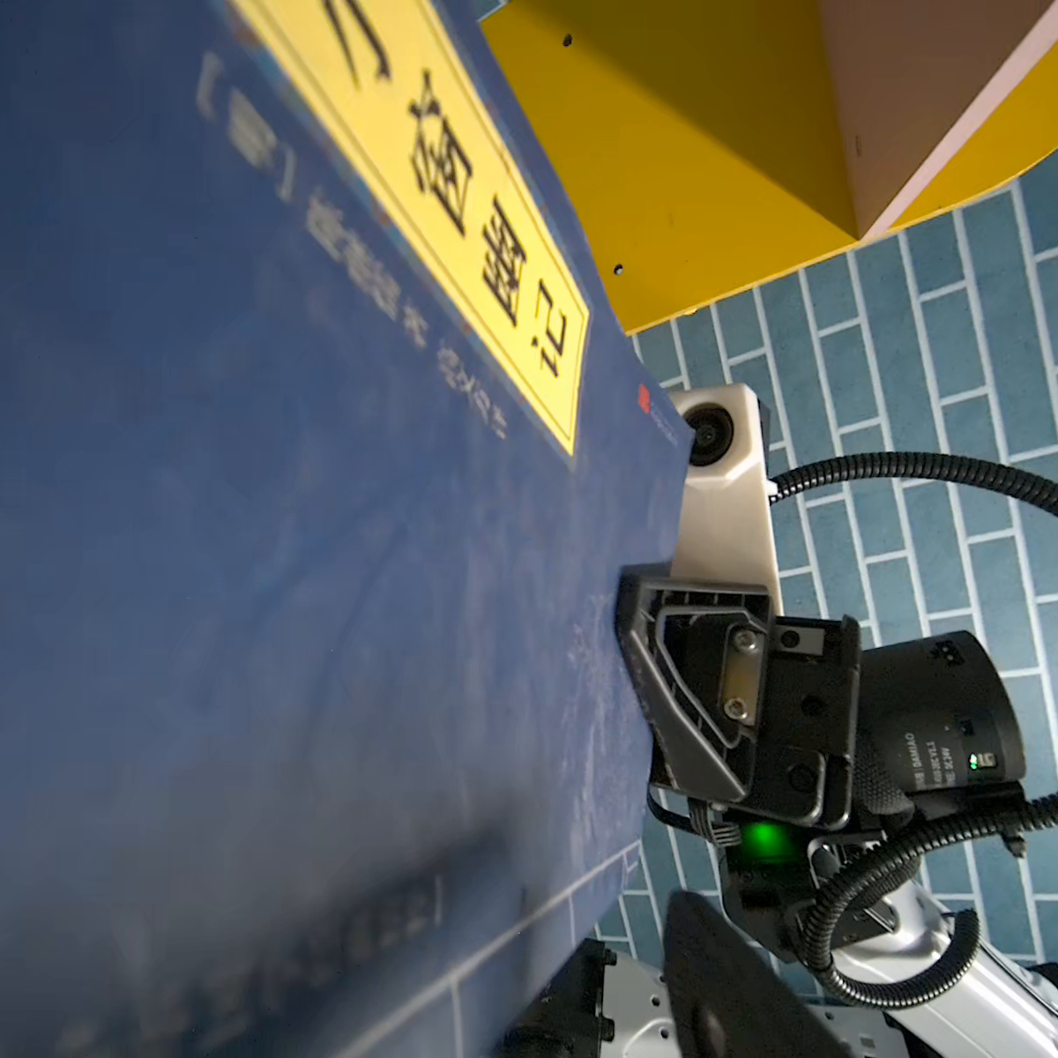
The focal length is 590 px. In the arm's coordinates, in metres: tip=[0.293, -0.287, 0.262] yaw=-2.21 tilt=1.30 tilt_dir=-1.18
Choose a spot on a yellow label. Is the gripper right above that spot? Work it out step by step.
Yellow label: pixel (368, 60)
Spot straight below the gripper: (449, 923)
Offset right in the image ≈ -0.070 m
Offset up in the image ≈ 0.080 m
Image right, in the arm's axes = (cos(yaw), sin(yaw)) = (cos(-2.21), sin(-2.21)) = (-0.597, -0.803)
Image up, in the arm's axes = (-sin(yaw), cos(yaw)) = (0.803, -0.597)
Move = offset right × image right + offset up × image up = -0.070 × (-0.597, -0.803) + 0.080 × (0.803, -0.597) = (0.106, 0.008) m
Target = tip + move = (0.293, -0.287) + (0.106, 0.008) = (0.399, -0.279) m
Length of the move = √(0.106² + 0.008²) = 0.106 m
Lined up (within 0.02 m)? 0.106 ≥ 0.02, so no
